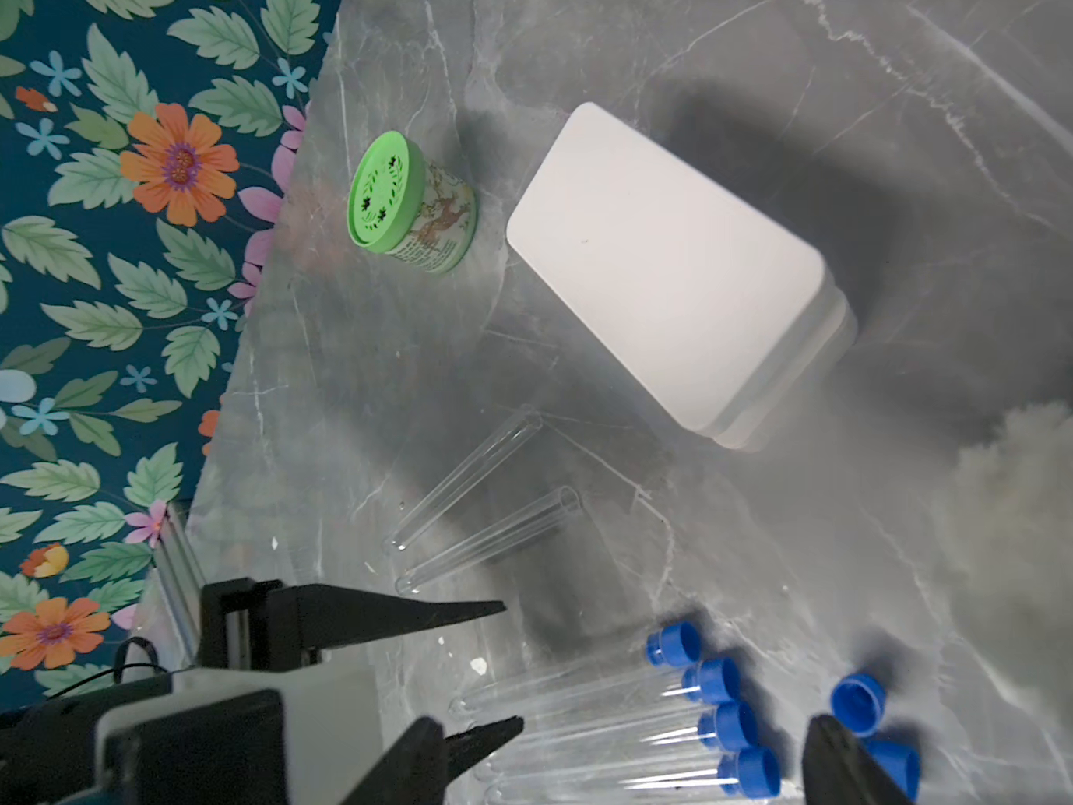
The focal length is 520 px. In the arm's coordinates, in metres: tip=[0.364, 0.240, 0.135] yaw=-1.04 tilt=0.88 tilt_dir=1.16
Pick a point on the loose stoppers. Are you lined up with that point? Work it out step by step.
Loose stoppers: pixel (858, 702)
Going straight down, the gripper lands at: (807, 657)
Offset right in the picture ≈ 0.018 m
Offset up in the picture ≈ -0.011 m
Picture right, in the arm's axes = (cos(yaw), sin(yaw)) = (cos(-1.04), sin(-1.04)) = (0.506, -0.862)
Picture up, in the arm's axes = (-sin(yaw), cos(yaw)) = (0.862, 0.506)
Move = offset right × picture right + offset up × picture up = 0.018 × (0.506, -0.862) + (-0.011) × (0.862, 0.506) = (0.000, -0.021) m
New position = tip + move = (0.364, 0.240) + (0.000, -0.021) = (0.364, 0.219) m
Length of the move = √(0.000² + (-0.021)²) = 0.021 m
Lined up (within 0.02 m)? 0.021 ≥ 0.02, so no
